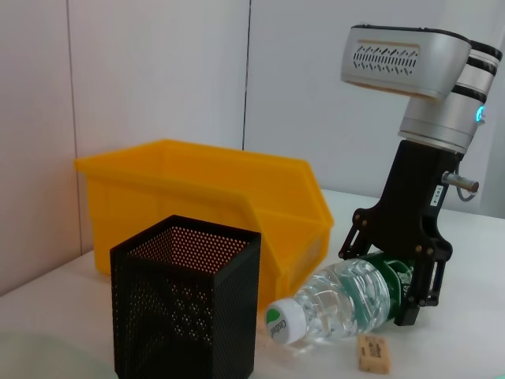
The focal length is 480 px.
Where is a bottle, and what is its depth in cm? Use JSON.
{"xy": [353, 295], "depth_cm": 38.2}
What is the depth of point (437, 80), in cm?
34.4
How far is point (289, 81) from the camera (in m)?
0.819
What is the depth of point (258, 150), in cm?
87.9
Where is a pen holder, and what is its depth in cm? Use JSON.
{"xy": [186, 274], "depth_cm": 26.9}
